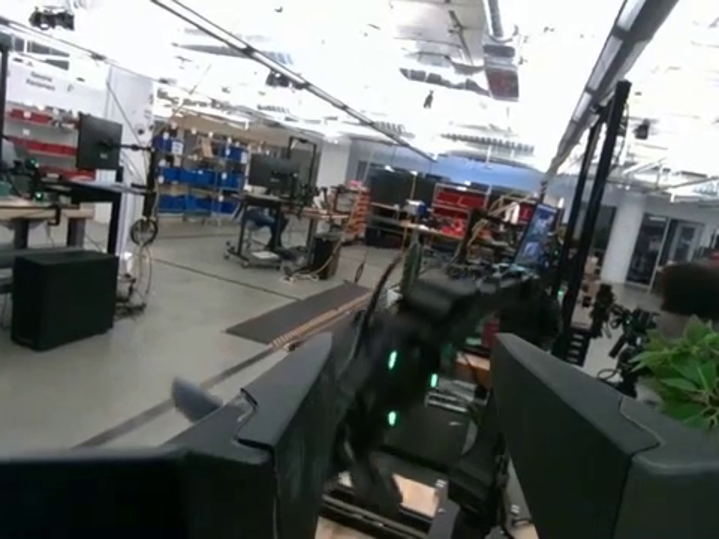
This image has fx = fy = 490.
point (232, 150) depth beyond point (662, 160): 1.4 metres
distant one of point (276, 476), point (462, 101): Point (462, 101)
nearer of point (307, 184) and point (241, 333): Point (241, 333)
